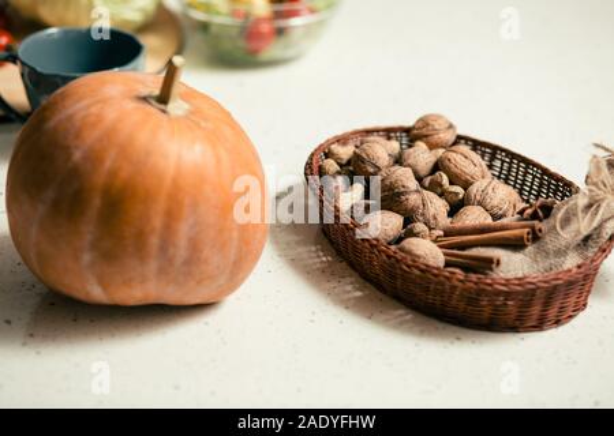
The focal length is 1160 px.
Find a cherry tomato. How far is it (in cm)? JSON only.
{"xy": [259, 34], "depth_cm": 112.0}
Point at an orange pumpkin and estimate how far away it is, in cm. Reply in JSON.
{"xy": [133, 195], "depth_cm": 73.4}
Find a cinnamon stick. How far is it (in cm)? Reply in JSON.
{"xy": [493, 228], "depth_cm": 82.5}
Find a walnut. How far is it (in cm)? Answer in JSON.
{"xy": [494, 198], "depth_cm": 85.9}
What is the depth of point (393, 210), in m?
0.851
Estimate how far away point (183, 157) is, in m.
0.746
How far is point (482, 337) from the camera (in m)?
0.795
